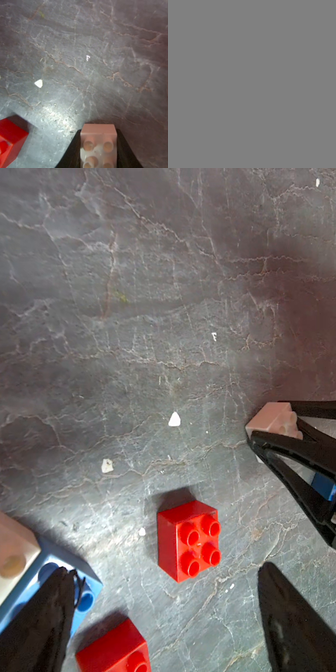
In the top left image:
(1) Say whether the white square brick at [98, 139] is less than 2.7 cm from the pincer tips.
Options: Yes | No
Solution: Yes
